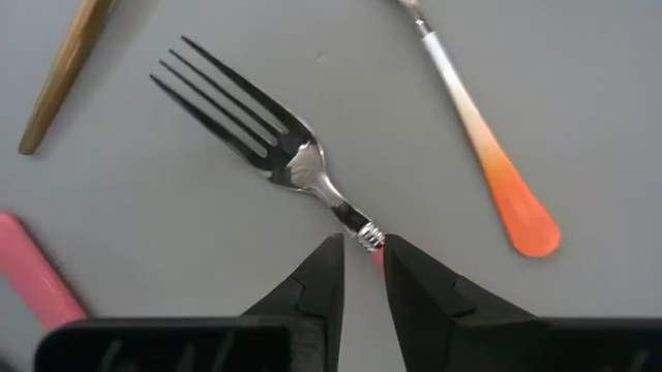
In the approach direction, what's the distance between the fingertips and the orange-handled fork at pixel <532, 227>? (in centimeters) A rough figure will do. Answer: Roughly 2 centimeters ahead of the tips.
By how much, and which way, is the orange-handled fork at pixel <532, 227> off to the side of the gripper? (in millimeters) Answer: 68 millimeters right or so.
